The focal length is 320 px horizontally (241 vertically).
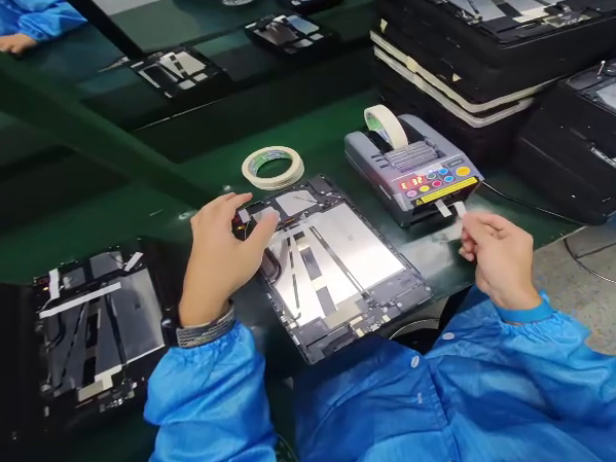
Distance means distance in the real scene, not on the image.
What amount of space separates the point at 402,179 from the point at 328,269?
159 millimetres

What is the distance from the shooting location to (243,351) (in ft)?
1.16

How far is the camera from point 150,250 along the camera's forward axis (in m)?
0.51

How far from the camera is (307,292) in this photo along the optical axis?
1.219 feet

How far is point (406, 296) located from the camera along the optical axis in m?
0.33

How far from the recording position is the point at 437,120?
0.41 metres

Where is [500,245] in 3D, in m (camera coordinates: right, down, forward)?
(0.208, 0.023, 0.323)

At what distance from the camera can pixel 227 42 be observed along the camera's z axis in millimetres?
781

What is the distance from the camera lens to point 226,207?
376 millimetres

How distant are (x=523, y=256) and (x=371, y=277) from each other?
0.546ft

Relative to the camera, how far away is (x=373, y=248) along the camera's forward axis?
1.203 feet

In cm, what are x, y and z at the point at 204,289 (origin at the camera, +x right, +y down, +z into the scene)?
(-8.9, 6.7, 33.1)

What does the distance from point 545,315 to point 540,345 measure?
0.126 ft

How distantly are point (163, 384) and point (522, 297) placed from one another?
35.1 centimetres

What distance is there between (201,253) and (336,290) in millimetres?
144

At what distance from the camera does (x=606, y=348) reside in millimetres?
904

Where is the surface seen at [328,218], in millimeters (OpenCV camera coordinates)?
(27, -21, 398)
